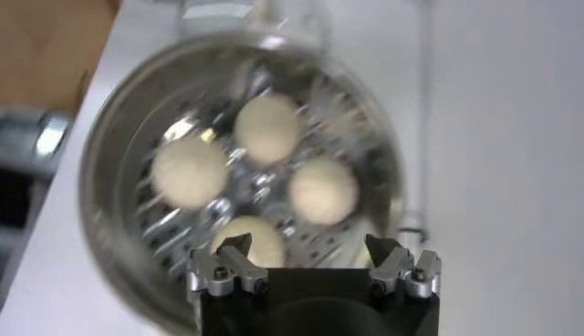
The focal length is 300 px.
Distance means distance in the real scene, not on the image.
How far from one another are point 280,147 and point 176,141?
0.357 feet

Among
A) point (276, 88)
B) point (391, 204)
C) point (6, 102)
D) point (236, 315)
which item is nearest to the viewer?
point (236, 315)

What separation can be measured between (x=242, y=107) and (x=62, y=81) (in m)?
1.189

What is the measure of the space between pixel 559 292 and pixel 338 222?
0.513 metres

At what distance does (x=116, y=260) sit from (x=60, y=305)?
0.244m

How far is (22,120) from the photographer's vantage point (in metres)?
0.919

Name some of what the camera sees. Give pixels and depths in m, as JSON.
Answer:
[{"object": "steamer", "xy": [119, 183], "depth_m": 0.299}]

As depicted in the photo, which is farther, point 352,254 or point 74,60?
point 74,60

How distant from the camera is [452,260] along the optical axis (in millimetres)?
523

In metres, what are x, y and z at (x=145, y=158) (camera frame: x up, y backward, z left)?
(0.012, -0.327, 0.165)

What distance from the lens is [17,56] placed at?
1.153m

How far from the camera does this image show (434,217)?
1.786 feet

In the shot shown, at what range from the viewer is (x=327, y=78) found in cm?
34.3

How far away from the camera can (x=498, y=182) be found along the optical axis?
1.959ft

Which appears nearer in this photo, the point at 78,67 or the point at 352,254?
the point at 352,254

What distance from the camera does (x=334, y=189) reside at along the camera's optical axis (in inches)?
12.32

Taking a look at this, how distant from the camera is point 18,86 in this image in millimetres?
1123

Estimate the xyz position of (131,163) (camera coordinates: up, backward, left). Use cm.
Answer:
(0.6, -31.6, 17.4)
